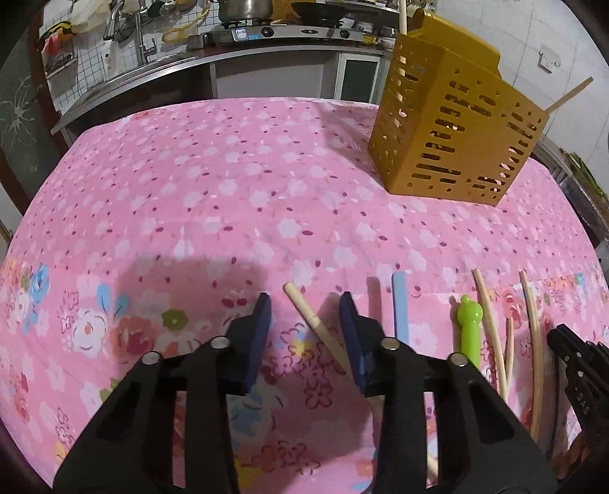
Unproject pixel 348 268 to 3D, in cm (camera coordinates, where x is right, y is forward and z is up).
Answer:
(2.7, 14.2, -1.6)

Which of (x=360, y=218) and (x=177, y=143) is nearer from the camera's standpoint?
(x=360, y=218)

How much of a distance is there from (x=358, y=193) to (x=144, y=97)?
2.890ft

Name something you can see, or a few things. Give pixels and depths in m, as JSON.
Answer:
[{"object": "pale wooden chopstick", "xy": [301, 304], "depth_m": 0.125}, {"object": "light-blue fork handle", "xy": [402, 304], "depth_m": 0.122}, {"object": "pink floral tablecloth", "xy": [213, 198], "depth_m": 0.166}, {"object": "green-handled small knife", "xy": [470, 327], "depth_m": 0.112}, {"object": "yellow slotted utensil holder", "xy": [449, 133], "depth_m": 0.137}]

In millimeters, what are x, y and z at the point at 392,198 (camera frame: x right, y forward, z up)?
(73, 183, 36)

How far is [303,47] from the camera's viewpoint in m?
0.714

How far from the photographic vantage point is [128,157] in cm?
19.7

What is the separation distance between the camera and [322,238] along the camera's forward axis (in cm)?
15.3

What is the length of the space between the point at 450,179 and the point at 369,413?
0.190 meters

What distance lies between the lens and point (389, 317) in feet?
0.411

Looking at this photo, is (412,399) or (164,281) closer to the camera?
(412,399)

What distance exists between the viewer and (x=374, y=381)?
2.51 inches

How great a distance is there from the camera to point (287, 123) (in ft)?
0.786

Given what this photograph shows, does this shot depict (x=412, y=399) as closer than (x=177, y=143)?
Yes

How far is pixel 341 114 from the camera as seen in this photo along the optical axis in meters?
0.264

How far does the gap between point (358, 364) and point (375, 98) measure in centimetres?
143.7

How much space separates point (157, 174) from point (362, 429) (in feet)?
0.799

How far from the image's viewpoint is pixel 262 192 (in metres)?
0.173
